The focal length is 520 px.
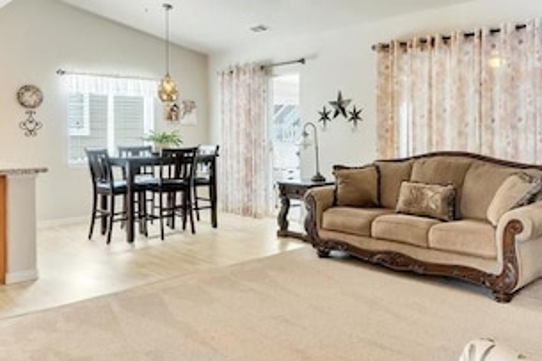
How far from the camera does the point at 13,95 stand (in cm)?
698

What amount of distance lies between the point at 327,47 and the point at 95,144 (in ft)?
12.0

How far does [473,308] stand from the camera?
3.54 m

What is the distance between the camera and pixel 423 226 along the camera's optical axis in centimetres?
416

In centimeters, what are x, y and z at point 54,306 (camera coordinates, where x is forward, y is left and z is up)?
(391, 151, -88)

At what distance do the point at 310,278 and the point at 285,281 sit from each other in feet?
0.74

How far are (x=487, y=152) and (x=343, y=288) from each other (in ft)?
6.55

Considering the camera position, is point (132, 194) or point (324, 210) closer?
point (324, 210)

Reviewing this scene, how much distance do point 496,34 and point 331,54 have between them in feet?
7.44

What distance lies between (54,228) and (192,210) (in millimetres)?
1969

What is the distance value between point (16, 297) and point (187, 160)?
2.58 metres

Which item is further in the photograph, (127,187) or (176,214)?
(176,214)

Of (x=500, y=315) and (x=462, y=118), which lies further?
(x=462, y=118)

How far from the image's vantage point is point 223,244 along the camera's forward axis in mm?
5800

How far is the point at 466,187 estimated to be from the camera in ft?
14.8

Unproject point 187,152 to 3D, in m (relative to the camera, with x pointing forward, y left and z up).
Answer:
(6.26, 0.96, 0.35)

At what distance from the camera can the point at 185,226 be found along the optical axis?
654 cm

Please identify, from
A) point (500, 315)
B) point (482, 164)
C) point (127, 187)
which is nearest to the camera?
point (500, 315)

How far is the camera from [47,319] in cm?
363

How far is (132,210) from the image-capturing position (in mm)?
5935

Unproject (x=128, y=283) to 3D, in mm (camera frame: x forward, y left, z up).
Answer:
(4417, 1128, -827)

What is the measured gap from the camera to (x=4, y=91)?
6908 mm

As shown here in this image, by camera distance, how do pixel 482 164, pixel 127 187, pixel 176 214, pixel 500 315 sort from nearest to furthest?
pixel 500 315
pixel 482 164
pixel 127 187
pixel 176 214
